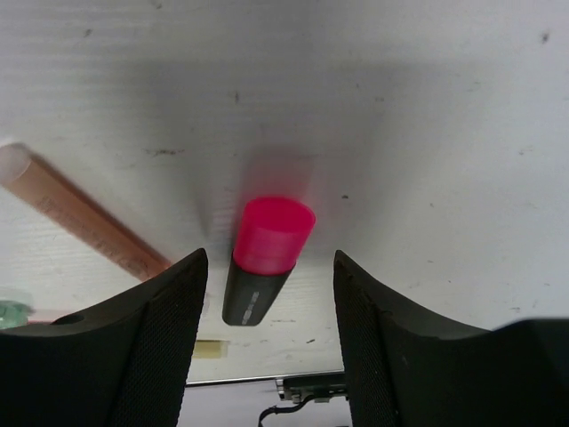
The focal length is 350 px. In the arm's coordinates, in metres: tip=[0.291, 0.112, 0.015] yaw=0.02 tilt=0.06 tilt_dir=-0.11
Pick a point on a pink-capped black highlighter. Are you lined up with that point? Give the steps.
Pink-capped black highlighter: pixel (277, 224)
Spot straight below the gripper: (269, 257)
Offset right in the picture ≈ 0.004 m
Offset up in the picture ≈ 0.033 m
Picture right, in the arm's axes = (cos(yaw), sin(yaw)) = (cos(0.02), sin(0.02)) = (1.000, 0.020)
Picture up, in the arm's axes = (-sin(yaw), cos(yaw)) = (-0.020, 1.000)
Move = offset right × picture right + offset up × picture up = 0.004 × (1.000, 0.020) + 0.033 × (-0.020, 1.000) = (0.003, 0.033) m
Target = tip + move = (0.291, 0.112) + (0.003, 0.033) = (0.294, 0.145) m
Distance to move = √(0.003² + 0.033²) = 0.033 m
Lined up (within 0.02 m)? 0.033 ≥ 0.02, so no
